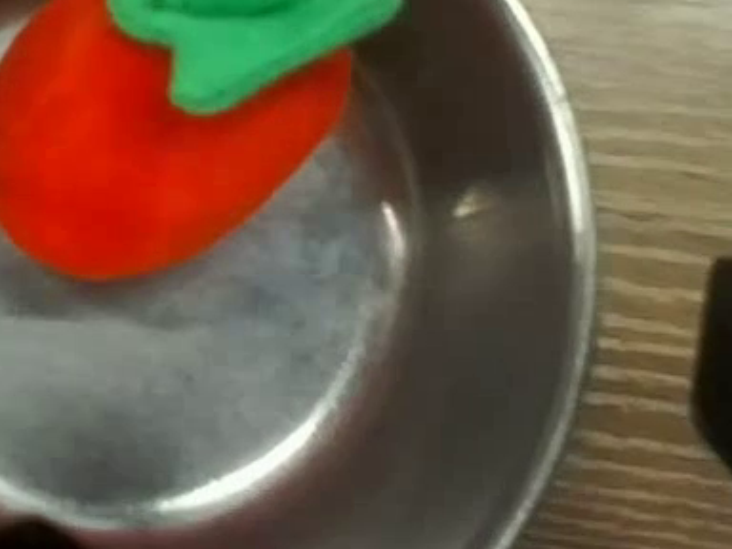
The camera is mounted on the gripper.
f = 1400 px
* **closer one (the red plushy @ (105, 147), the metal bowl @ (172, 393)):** The red plushy.
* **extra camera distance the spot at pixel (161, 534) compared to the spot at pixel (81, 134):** 5 cm.
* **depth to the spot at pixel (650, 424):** 23 cm.
